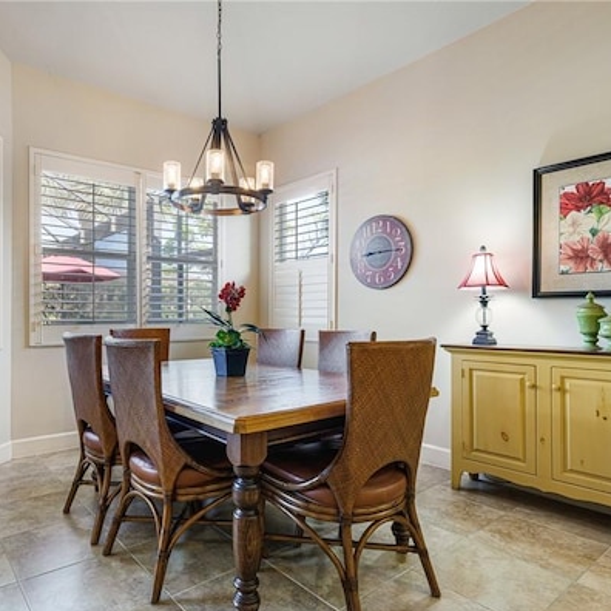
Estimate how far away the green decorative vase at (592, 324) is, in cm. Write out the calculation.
Opposite edges: (596, 300), (584, 347)
Physical span ≈ 25.4 cm
Span in the image = √((596 - 584)² + (347 - 300)²) = 49 px
Focal length ≈ 450 px
Depth = focal length × physical span / span in the image = 450 × 25.4 / 49 = 233.3 cm
